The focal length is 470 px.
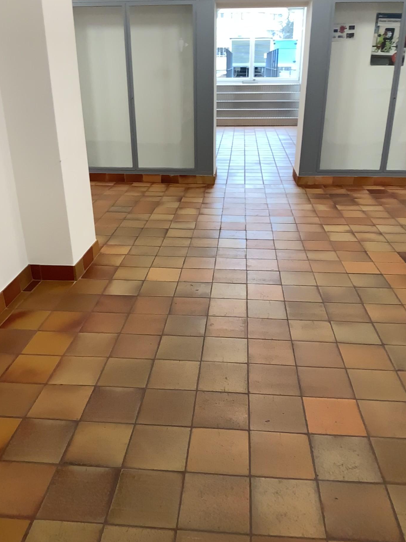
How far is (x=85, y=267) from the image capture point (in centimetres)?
367

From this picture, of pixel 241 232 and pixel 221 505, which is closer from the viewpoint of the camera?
pixel 221 505

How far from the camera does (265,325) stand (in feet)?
9.49

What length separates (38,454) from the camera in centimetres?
194

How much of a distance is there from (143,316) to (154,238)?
57.5 inches

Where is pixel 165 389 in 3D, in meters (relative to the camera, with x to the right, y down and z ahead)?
(-0.18, 0.59, 2.33)

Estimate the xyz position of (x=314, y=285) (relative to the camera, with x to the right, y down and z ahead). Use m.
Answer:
(0.80, 0.10, 3.42)

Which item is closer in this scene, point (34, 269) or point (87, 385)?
point (87, 385)

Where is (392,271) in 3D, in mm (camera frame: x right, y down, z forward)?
(1450, 8, 3632)

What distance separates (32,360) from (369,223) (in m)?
3.54

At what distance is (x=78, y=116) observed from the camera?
3508 mm

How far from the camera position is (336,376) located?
2.42 meters

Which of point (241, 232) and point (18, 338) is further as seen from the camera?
point (241, 232)

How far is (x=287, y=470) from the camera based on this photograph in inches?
73.5

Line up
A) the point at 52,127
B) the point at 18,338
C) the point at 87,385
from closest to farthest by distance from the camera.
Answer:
the point at 87,385 → the point at 18,338 → the point at 52,127

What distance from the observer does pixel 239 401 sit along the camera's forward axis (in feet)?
7.39

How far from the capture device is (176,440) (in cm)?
201

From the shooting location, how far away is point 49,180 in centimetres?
323

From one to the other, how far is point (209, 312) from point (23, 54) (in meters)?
1.98

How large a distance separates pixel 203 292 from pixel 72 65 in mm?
1846

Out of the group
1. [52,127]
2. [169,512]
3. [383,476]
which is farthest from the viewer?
[52,127]

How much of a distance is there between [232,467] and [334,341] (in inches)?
44.7

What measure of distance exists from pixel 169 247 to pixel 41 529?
2.75 m
